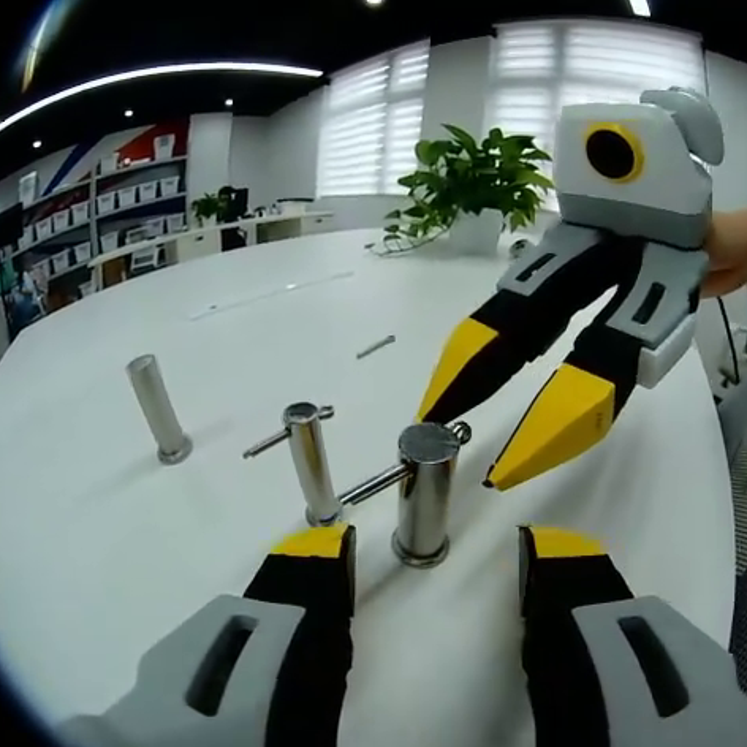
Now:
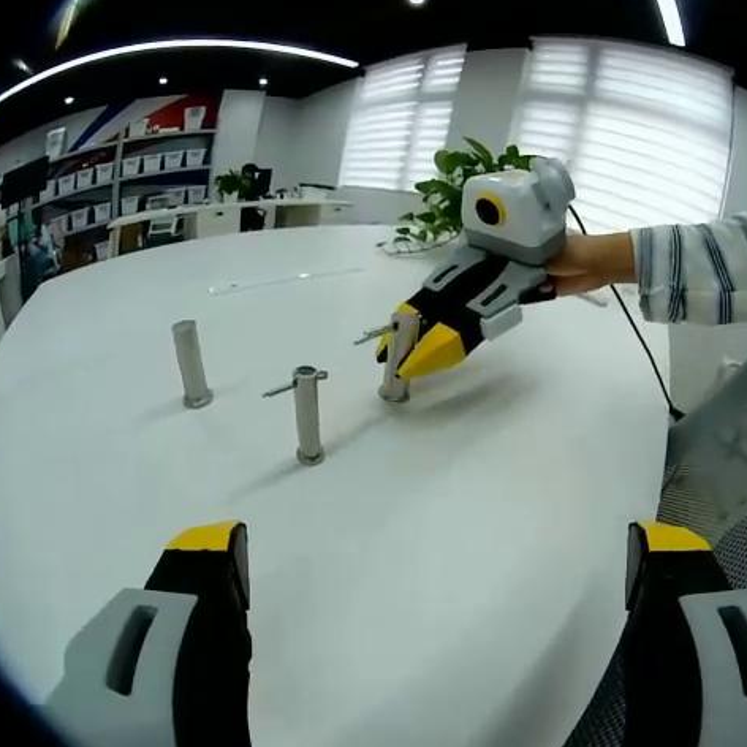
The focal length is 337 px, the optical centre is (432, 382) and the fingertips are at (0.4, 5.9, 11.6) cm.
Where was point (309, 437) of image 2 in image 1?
[318, 496]
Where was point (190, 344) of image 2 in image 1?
[150, 385]
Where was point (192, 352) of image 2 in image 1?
[155, 393]
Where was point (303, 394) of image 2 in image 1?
[300, 444]
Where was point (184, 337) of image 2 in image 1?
[142, 377]
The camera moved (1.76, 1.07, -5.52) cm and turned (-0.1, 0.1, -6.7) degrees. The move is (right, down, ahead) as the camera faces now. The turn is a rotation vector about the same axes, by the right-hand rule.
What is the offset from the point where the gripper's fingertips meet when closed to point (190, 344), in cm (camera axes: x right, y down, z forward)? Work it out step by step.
In image 1: (150, 385)
Lens distortion: too large to triangulate
Depth by eye ≈ 19.3 cm
Right of the camera ≈ -17.3 cm
Down from the camera ≈ -2.7 cm
From the fingertips = (right, down, depth) - fingertips = (-17.3, -2.7, 19.3) - (0.4, 5.9, 11.6) = (-17.7, -8.6, 7.7) cm
Between the fingers? no
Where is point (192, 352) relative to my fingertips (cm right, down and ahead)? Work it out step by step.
In image 1: (155, 393)
Lens distortion: too large to triangulate
Depth by eye ≈ 19.6 cm
Right of the camera ≈ -17.3 cm
Down from the camera ≈ -2.2 cm
From the fingertips = (right, down, depth) - fingertips = (-17.3, -2.2, 19.6) - (0.4, 5.9, 11.6) = (-17.7, -8.1, 8.0) cm
Between the fingers? no
